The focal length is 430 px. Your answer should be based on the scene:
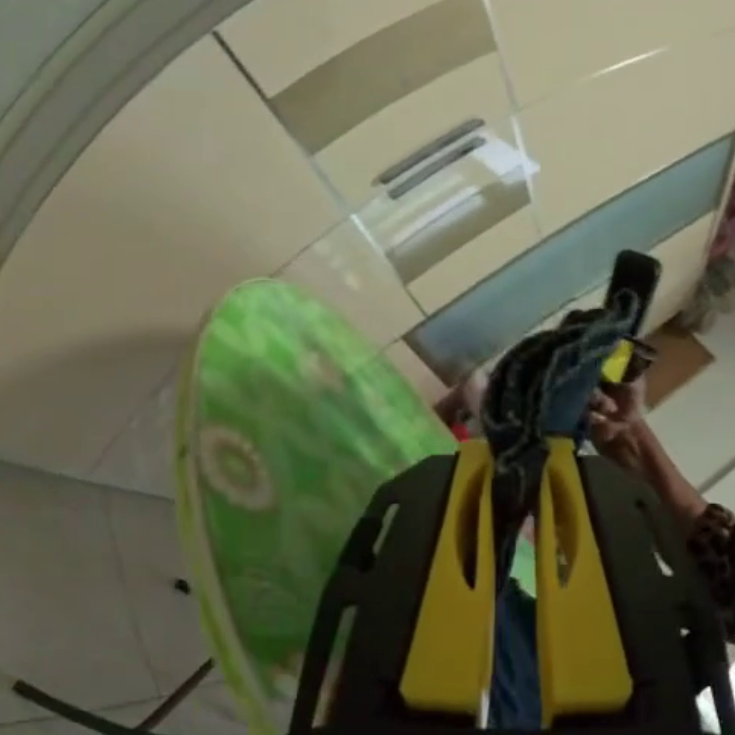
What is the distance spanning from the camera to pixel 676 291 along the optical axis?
1.889m

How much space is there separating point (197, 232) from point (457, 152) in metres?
0.503

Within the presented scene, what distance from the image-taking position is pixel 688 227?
146.0 cm

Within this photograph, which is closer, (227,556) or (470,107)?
(227,556)

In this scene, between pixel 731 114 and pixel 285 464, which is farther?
pixel 731 114

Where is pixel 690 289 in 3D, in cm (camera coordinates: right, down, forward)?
(177.6, -52.6, 196.1)

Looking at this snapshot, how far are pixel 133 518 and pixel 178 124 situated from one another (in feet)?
2.929

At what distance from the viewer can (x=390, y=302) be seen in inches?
43.40

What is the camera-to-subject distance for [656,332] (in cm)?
231.3

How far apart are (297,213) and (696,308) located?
2.346 meters

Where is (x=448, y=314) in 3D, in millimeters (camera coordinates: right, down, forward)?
(232, -159, 1259)

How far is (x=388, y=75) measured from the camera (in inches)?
24.58

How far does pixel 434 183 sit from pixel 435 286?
1.092ft

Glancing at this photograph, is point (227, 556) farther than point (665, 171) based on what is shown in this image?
No

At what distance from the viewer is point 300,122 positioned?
0.633 meters

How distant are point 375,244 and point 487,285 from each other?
1.479ft

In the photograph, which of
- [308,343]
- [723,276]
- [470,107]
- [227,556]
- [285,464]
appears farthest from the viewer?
[723,276]

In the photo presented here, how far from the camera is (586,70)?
2.388 ft

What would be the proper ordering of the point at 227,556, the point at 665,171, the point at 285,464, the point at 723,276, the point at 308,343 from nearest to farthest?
the point at 227,556, the point at 285,464, the point at 308,343, the point at 665,171, the point at 723,276

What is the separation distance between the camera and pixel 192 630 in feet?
3.026

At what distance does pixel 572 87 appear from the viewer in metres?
0.754

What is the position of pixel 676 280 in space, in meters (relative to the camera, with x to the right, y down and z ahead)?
(1.534, -0.518, 1.803)

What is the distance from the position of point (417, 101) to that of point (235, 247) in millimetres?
393
